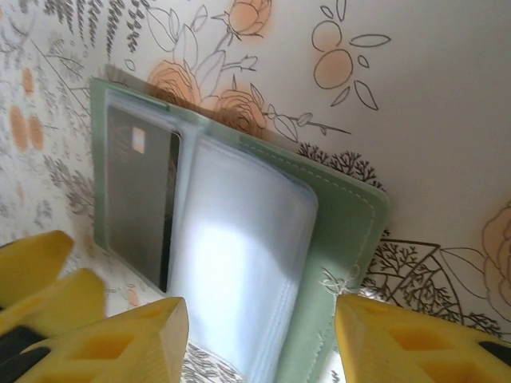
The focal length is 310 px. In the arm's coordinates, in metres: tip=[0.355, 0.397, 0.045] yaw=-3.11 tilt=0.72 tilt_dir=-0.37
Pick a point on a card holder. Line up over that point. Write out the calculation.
Card holder: at (351, 231)
Going straight down, the gripper lands at: (298, 283)
Gap right in the picture ≈ 0.017 m
Gap up in the picture ≈ 0.021 m
Picture right, in the arm's axes = (cos(yaw), sin(yaw)) = (cos(-3.11), sin(-3.11)) = (-1.000, -0.032)
Picture up, in the arm's axes = (-sin(yaw), cos(yaw)) = (0.032, -1.000)
Move = gap right * picture right + gap up * picture up = 0.017 * (-1.000, -0.032) + 0.021 * (0.032, -1.000) = (-0.016, -0.022) m
Goal = tip + move = (0.355, 0.397) + (-0.016, -0.022) = (0.339, 0.375) m
Length of the move = sqrt((-0.016)^2 + (-0.022)^2) = 0.027 m
Lined up before the move (within 0.02 m)? 0.027 >= 0.02, so no
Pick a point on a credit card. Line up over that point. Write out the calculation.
Credit card: at (136, 200)
Going straight down, the gripper lands at: (298, 283)
Gap right in the picture ≈ -0.098 m
Gap up in the picture ≈ 0.019 m
Picture right, in the arm's axes = (cos(yaw), sin(yaw)) = (cos(-3.11), sin(-3.11)) = (-1.000, -0.032)
Picture up, in the arm's axes = (-sin(yaw), cos(yaw)) = (0.032, -1.000)
Move = gap right * picture right + gap up * picture up = -0.098 * (-1.000, -0.032) + 0.019 * (0.032, -1.000) = (0.099, -0.016) m
Goal = tip + move = (0.355, 0.397) + (0.099, -0.016) = (0.454, 0.381) m
Length of the move = sqrt(0.099^2 + (-0.016)^2) = 0.100 m
Lined up before the move (within 0.02 m)? 0.100 >= 0.02, so no
